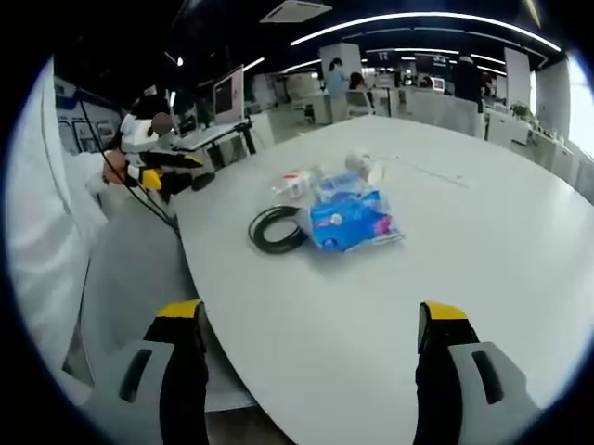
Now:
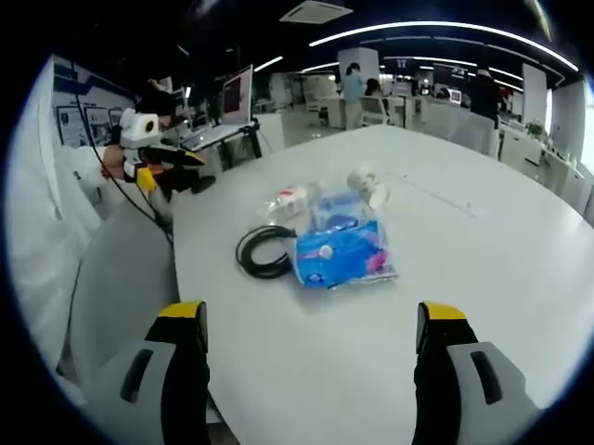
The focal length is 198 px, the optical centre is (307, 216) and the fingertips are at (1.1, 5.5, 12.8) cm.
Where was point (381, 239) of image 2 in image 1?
[383, 206]
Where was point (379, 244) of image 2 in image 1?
[382, 210]
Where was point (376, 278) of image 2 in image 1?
[384, 239]
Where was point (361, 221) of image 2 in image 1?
[363, 192]
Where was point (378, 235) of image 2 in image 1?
[380, 202]
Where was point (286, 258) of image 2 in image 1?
[299, 231]
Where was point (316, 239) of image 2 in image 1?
[326, 208]
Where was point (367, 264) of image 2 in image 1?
[374, 228]
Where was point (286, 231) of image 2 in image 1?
[293, 210]
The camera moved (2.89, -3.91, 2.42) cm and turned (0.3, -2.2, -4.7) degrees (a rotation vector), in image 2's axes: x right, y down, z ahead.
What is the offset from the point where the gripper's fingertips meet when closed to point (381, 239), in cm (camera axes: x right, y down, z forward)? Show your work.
Match in image 1: (383, 206)
Lens distortion: too large to triangulate
Depth by eye ≈ 28.4 cm
Right of the camera ≈ 11.2 cm
Down from the camera ≈ 3.5 cm
Offset = (right, down, depth) − fingertips = (11.2, 3.5, 28.4) − (1.1, 5.5, 12.8) = (10.1, -2.0, 15.6) cm
Is that point where the fingertips would close? no
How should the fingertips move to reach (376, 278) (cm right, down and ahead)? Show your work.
Match in image 1: (384, 239)
Lens distortion: too large to triangulate
Depth by eye ≈ 24.4 cm
Right of the camera ≈ 9.2 cm
Down from the camera ≈ 8.3 cm
Offset = (right, down, depth) − fingertips = (9.2, 8.3, 24.4) − (1.1, 5.5, 12.8) = (8.1, 2.8, 11.6) cm
Is that point where the fingertips would close? no
